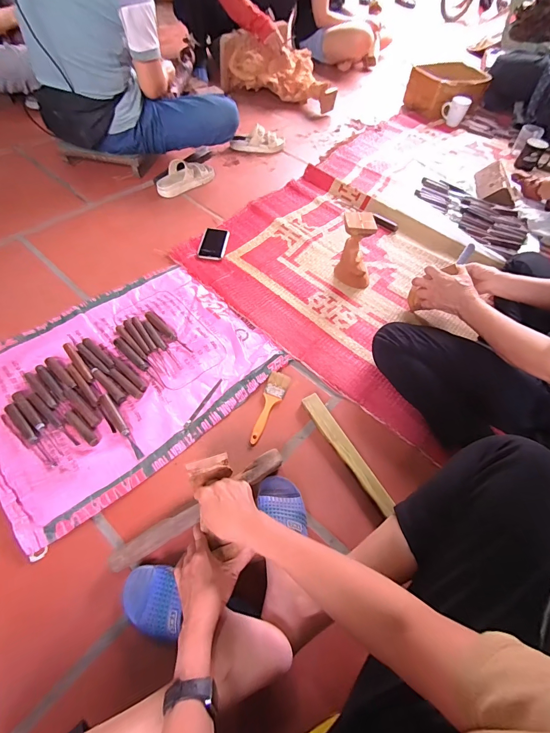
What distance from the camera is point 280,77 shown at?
1.639 metres

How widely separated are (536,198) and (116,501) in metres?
1.660

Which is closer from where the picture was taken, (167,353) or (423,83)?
(167,353)

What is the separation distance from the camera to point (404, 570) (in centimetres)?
46.2

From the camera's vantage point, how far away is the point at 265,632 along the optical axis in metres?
0.472

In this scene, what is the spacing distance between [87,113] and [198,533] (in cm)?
126.3

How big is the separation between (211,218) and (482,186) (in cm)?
103.3

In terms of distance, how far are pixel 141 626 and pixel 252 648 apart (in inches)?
7.67

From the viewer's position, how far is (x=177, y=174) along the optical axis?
1.236 m

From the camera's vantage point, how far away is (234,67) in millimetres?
1675

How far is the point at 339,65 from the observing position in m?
2.044

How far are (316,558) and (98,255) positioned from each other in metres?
1.008

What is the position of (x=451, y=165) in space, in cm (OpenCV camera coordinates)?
(69.9, -79.7, 140.1)

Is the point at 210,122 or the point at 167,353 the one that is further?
the point at 210,122

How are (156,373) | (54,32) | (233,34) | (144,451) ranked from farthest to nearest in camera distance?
1. (233,34)
2. (54,32)
3. (156,373)
4. (144,451)

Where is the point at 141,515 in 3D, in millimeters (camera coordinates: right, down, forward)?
(-247, 276, 653)

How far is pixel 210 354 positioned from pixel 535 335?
0.648 m

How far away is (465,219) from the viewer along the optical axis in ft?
3.995

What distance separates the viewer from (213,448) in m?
0.723

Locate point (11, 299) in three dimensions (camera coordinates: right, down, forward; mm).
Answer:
(-703, -179, 941)

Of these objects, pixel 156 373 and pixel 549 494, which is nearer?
pixel 549 494

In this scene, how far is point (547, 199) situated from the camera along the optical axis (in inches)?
49.01

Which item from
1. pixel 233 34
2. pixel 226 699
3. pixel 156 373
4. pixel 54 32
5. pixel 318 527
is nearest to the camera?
pixel 226 699
